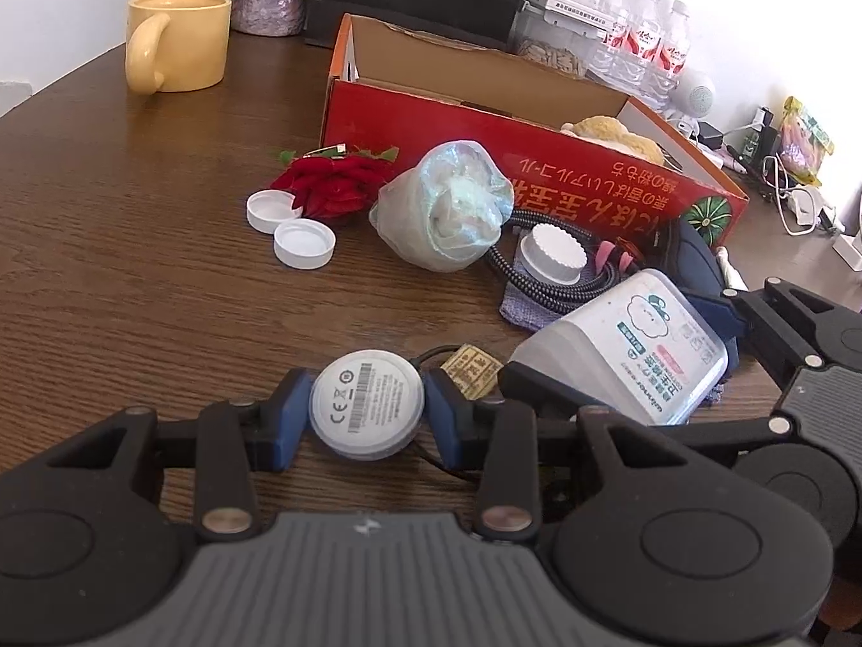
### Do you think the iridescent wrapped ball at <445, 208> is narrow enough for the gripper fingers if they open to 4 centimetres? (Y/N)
N

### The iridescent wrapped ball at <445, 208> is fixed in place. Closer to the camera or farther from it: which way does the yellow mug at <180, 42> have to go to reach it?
Closer

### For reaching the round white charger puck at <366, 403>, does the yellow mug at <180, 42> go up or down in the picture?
Down

